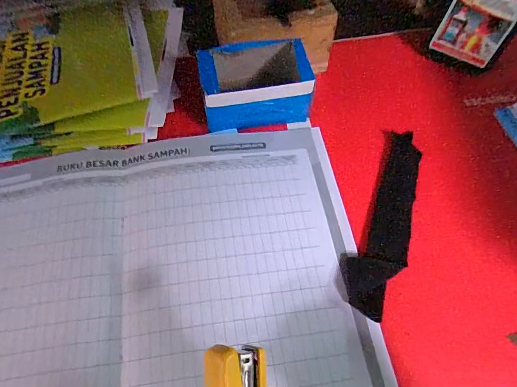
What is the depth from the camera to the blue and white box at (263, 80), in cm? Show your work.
Edge pixels: (202, 90), (315, 77)
Physical span across the view ≈ 12.6 cm
Span in the image = √((315 − 202)² + (90 − 77)²) = 114 px
Focal length ≈ 340 px
Distance = focal length × physical span ÷ span in the image = 340 × 12.6 ÷ 114 = 37.6 cm
